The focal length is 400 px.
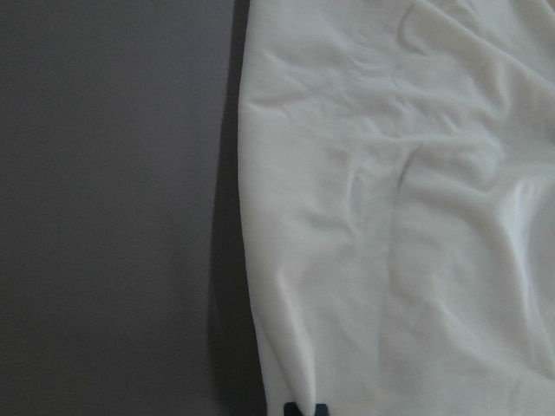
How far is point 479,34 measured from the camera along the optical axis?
0.219m

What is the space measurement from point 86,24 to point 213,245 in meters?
0.100

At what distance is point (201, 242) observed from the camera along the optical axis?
162mm

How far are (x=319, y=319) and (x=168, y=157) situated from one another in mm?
92

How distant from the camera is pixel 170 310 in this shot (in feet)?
0.506

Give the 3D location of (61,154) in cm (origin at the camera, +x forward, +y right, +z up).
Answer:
(14.7, -7.9, 2.0)

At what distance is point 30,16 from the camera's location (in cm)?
15.0

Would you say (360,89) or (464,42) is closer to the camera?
(360,89)

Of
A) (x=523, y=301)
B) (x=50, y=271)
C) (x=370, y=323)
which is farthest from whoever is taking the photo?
(x=523, y=301)

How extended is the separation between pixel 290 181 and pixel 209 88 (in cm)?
5.3

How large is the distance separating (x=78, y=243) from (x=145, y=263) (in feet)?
0.080

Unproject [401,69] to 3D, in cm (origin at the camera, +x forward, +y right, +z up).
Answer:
(20.3, 6.2, 7.1)

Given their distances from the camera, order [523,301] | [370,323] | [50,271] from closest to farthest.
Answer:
[50,271]
[370,323]
[523,301]

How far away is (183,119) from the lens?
167 mm

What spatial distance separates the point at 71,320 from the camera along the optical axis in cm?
14.1

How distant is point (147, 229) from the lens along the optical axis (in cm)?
15.5

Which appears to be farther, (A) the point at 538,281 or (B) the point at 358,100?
(A) the point at 538,281

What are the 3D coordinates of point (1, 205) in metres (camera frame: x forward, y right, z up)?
(0.138, -0.095, 0.002)

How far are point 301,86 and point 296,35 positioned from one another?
0.024 m

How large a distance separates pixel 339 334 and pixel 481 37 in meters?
0.176

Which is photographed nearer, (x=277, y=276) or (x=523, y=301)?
(x=277, y=276)

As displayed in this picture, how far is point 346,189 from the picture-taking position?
183 millimetres

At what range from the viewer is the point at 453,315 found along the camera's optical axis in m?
0.194
